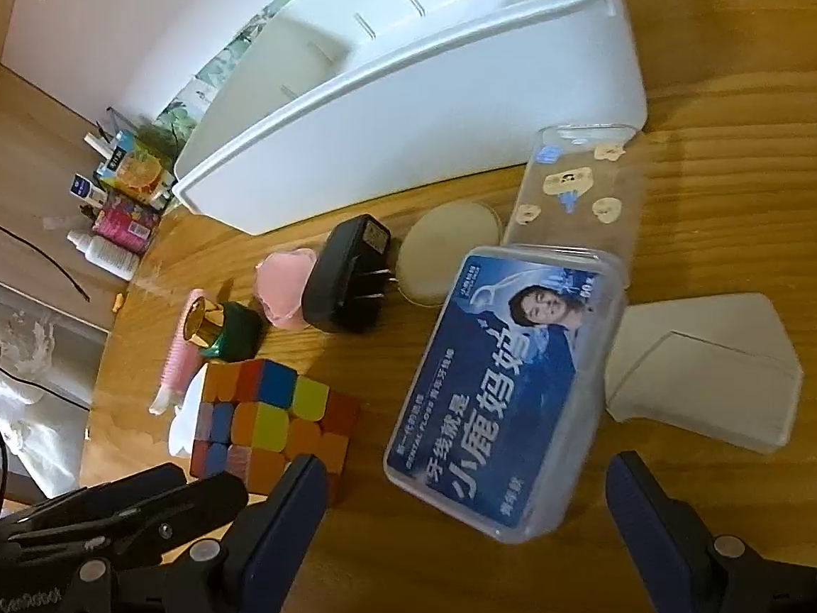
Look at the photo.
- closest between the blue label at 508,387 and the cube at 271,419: The blue label.
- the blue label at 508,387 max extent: 3.1in.
